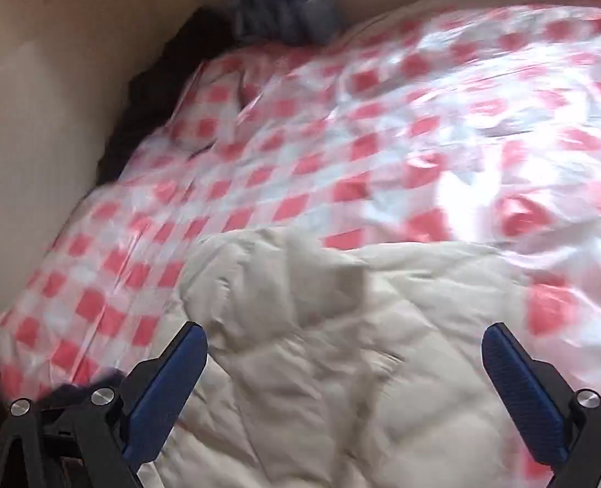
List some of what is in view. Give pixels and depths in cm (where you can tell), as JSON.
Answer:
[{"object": "checked sheet", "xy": [454, 118], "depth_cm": 49.2}, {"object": "wall", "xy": [12, 64]}]

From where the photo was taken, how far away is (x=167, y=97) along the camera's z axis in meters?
0.889

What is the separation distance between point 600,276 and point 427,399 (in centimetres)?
19.9

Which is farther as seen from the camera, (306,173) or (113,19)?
(113,19)

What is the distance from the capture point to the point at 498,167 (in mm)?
379

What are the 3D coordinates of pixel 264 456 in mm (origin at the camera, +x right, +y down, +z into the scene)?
(-40, 205, 285)

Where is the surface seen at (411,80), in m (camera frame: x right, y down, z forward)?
(0.222, -0.338, 0.620)

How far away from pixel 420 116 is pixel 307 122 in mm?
269

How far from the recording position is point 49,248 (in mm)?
802

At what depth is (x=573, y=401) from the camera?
5.5 cm

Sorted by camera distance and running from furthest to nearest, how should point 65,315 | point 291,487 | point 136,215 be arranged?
1. point 136,215
2. point 65,315
3. point 291,487

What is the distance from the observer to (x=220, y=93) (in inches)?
34.11

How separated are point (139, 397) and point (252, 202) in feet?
1.860

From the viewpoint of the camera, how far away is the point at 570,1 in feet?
1.615

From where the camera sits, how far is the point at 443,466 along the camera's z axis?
0.667 ft

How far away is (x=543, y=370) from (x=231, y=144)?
826 millimetres

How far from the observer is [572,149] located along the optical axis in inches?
12.93

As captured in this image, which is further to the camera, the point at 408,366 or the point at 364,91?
the point at 364,91
